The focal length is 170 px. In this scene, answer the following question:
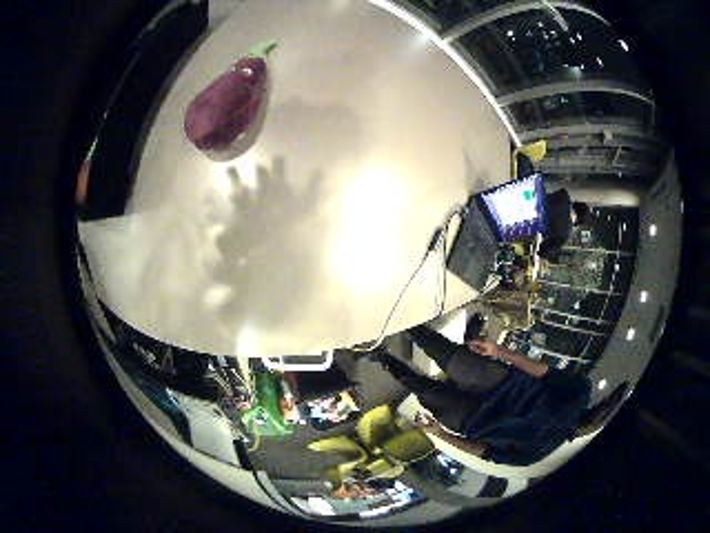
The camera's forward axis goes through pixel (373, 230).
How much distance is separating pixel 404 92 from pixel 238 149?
1.208 feet

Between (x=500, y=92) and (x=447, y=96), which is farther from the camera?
(x=500, y=92)

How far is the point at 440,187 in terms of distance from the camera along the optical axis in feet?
1.360

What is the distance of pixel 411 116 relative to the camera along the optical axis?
0.346 m

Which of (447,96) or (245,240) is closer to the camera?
(245,240)

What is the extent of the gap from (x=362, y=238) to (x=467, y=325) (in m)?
2.786

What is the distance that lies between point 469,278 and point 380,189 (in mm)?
451

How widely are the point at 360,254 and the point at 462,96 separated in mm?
653

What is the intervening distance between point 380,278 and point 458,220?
0.301 metres

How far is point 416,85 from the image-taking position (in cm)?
34.9

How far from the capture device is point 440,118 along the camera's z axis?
40.6 centimetres

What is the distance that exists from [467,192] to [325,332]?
0.540 m

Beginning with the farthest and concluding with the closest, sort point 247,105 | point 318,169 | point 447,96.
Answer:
point 447,96, point 318,169, point 247,105

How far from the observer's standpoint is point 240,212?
0.190 meters

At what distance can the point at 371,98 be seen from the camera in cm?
28.6

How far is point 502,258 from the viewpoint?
0.661m

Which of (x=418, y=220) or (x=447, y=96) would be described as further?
(x=447, y=96)

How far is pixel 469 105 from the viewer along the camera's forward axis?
1.651 feet

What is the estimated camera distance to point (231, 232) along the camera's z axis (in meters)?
0.183

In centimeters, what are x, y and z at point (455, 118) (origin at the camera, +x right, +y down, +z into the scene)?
(25.0, -33.5, 44.8)

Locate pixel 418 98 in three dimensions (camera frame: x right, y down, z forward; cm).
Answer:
(10.2, -31.7, 35.5)

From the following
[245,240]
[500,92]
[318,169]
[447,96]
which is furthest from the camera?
[500,92]

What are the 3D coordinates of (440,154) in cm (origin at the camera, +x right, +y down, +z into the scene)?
(16.6, -18.4, 40.9)
